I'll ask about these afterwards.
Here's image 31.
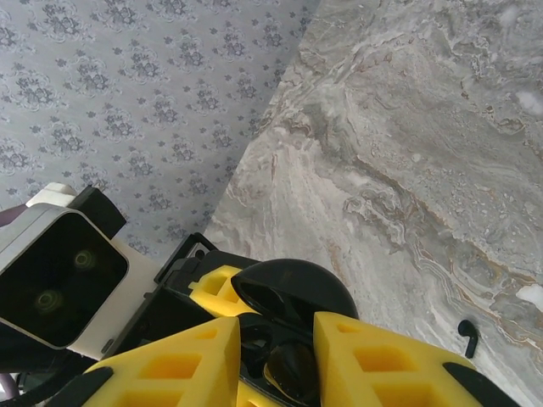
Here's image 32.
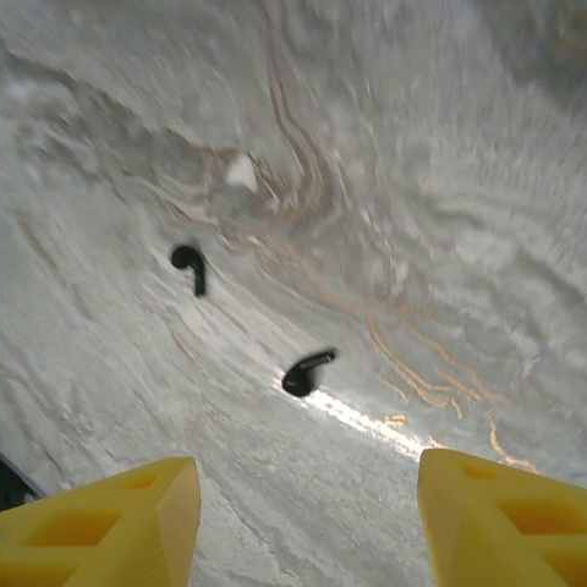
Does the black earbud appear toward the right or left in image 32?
left
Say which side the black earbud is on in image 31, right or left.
right
